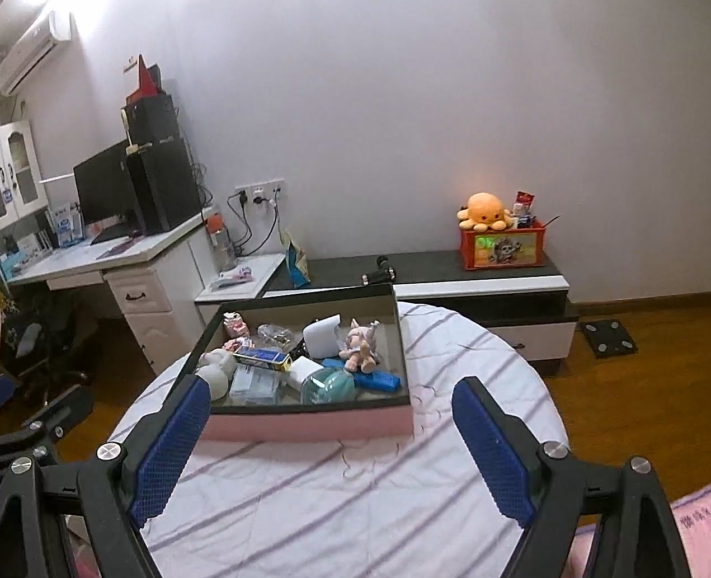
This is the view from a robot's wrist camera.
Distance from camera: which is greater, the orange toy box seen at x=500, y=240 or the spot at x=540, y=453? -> The orange toy box seen at x=500, y=240.
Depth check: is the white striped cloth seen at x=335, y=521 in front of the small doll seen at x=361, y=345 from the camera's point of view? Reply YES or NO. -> YES.
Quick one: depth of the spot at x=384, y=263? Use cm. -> 135.8 centimeters.
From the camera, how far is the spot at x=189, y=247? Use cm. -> 132.0 centimeters.
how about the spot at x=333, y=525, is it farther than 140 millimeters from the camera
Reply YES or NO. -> YES.
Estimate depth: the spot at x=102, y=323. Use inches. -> 83.3 inches.
